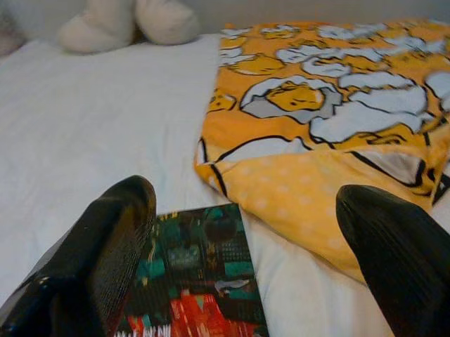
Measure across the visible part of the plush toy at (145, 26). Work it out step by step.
Physical size ≈ 46.0 cm
Edges: (62, 26), (199, 26)
Size in pixels = 199 - 62 = 137 px
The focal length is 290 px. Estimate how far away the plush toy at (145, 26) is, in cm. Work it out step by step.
Depth = focal length × physical size / size in pixels = 290 × 46.0 / 137 = 97.4 cm
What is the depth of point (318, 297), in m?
0.226
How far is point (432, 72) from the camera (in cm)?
58.6
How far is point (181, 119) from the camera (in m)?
0.515
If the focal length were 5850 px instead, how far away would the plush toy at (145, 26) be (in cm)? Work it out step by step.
Depth = focal length × physical size / size in pixels = 5850 × 46.0 / 137 = 1964.2 cm
